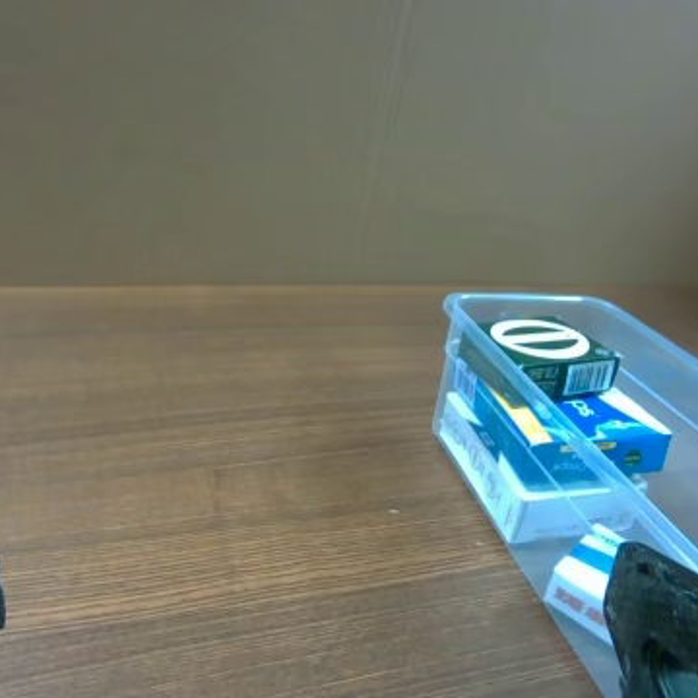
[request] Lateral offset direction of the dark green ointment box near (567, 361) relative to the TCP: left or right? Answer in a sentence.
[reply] For alignment with the dark green ointment box, the direction of travel is right.
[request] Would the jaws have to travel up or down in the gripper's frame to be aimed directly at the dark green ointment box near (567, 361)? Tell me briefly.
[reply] Shift down.
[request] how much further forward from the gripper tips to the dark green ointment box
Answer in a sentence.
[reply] Moving straight along its axis, the tool tip reaches the level of the dark green ointment box after 24.7 centimeters.
